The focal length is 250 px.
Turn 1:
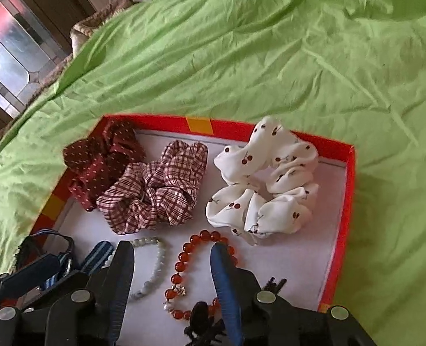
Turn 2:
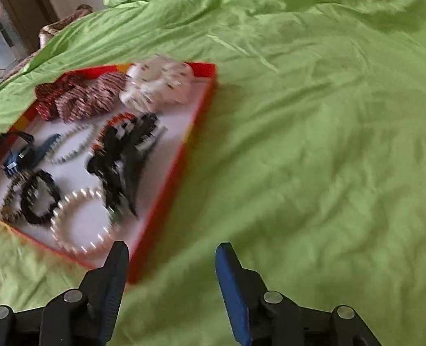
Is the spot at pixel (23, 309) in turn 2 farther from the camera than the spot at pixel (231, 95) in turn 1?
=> no
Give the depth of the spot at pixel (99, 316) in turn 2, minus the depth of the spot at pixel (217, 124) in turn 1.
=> -6.2 in
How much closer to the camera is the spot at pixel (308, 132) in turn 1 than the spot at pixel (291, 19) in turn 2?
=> 7.1 in
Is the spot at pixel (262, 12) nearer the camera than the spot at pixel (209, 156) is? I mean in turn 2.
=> no
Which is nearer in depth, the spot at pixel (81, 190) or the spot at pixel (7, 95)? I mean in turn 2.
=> the spot at pixel (81, 190)
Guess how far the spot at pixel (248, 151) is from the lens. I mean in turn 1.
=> approximately 6.5 in
